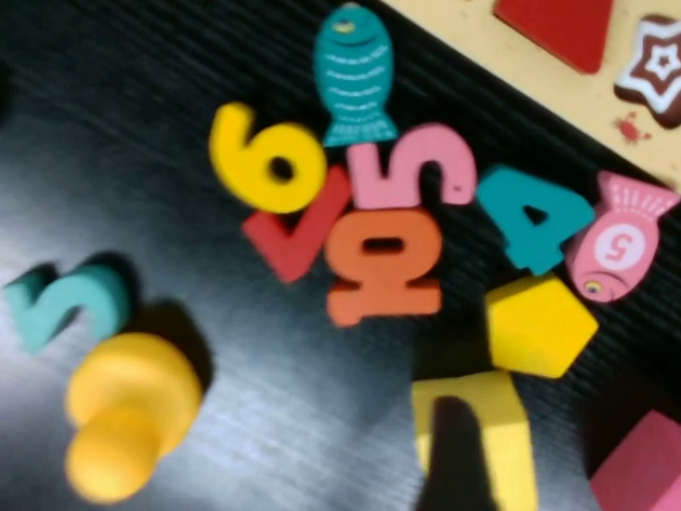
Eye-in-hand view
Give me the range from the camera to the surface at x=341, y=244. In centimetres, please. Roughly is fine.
22 cm

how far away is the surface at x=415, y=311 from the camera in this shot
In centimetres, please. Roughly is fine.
22 cm

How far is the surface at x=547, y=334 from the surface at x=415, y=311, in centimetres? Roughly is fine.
4 cm

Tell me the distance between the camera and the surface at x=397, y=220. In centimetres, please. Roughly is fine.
21 cm

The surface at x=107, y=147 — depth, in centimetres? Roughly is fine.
23 cm

